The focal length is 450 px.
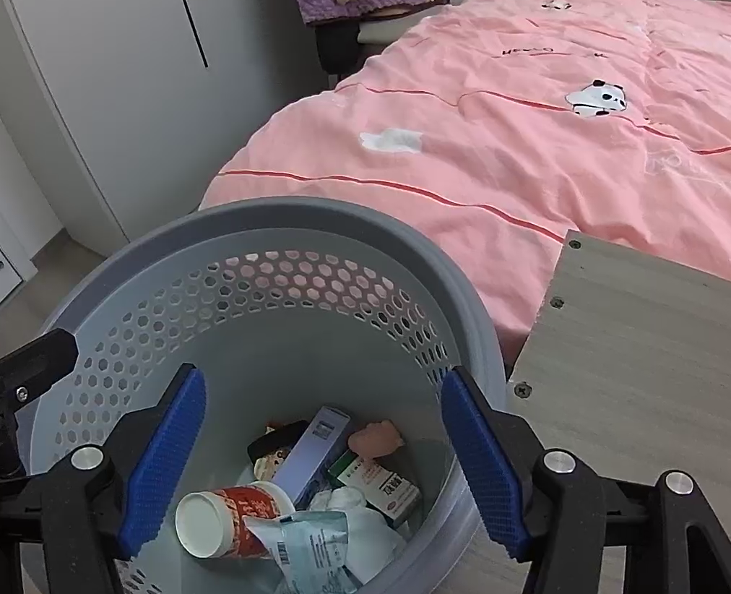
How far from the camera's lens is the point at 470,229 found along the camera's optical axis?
1.274ft

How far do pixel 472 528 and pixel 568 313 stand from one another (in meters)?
0.126

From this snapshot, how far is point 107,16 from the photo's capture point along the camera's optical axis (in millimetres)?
843

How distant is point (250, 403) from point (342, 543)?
15.7cm

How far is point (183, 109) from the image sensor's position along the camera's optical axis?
1187mm

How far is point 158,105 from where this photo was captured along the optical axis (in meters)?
1.103

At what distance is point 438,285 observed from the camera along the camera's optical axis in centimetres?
21.0

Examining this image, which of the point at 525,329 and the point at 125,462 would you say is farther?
the point at 525,329

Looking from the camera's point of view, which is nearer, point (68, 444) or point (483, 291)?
point (68, 444)

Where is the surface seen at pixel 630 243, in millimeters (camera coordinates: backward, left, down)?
(-361, -250, -44)

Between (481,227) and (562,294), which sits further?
(481,227)

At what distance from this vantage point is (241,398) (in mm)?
378

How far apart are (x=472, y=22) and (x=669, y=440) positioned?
0.926 metres

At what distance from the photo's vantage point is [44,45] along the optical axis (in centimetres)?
72.9

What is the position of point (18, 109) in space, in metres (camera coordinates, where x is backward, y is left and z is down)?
(-0.926, 1.019, -0.538)

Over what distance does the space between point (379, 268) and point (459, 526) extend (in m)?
0.157

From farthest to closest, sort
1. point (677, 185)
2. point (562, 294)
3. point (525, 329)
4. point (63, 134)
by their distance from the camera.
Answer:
point (63, 134)
point (677, 185)
point (525, 329)
point (562, 294)

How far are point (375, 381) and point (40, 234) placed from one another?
1643 millimetres

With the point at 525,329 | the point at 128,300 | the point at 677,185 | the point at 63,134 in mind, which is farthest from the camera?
the point at 63,134

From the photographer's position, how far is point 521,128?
1.511 ft

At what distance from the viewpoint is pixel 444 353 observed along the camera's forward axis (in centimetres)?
22.6

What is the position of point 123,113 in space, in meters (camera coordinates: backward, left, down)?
(-1.012, 0.661, -0.497)

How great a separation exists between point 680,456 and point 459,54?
0.716m
